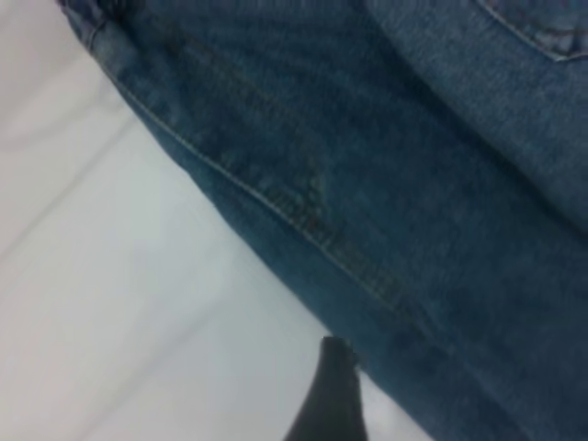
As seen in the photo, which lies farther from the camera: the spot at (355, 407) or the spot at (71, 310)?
spot at (71, 310)

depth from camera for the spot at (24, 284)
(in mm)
321

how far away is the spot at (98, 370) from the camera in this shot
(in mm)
299

